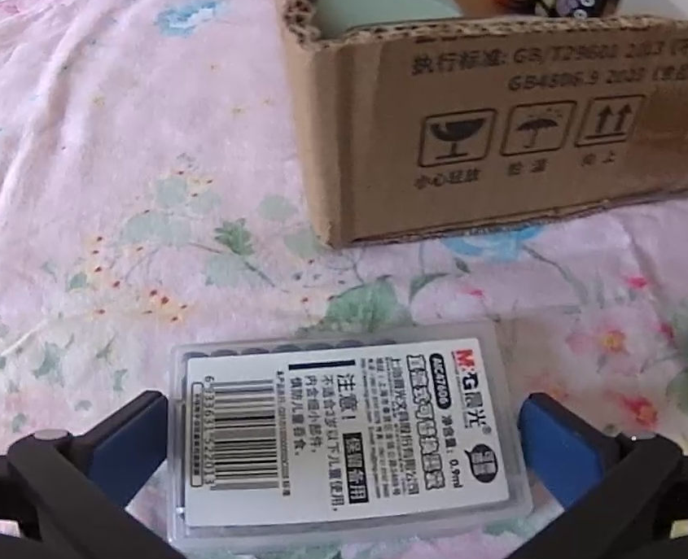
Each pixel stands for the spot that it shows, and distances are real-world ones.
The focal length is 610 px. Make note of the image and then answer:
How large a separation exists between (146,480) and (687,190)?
0.202 meters

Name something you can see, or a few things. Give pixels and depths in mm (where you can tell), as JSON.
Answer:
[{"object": "clear flat labelled plastic case", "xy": [350, 434]}, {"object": "pink floral bedsheet", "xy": [69, 167], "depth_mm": 211}]

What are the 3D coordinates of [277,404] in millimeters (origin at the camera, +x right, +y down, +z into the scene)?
(-17, 31, 148)

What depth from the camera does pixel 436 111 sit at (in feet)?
0.477

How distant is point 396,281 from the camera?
181mm

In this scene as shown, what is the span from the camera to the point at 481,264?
185mm

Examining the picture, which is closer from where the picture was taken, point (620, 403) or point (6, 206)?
point (620, 403)

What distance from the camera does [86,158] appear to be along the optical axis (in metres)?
0.213

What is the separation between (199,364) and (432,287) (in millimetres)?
71

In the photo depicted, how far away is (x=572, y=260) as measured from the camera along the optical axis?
0.608ft

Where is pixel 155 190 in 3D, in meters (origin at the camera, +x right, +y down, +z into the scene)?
(-0.066, -0.031, 0.205)

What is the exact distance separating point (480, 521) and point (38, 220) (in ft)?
0.567

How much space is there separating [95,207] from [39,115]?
66 mm

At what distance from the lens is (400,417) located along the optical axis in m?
0.146

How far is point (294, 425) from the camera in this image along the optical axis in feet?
0.475

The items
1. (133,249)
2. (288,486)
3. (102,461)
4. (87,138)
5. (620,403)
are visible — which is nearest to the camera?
(102,461)

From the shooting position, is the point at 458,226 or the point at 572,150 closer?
the point at 572,150

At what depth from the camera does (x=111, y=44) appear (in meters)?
0.254
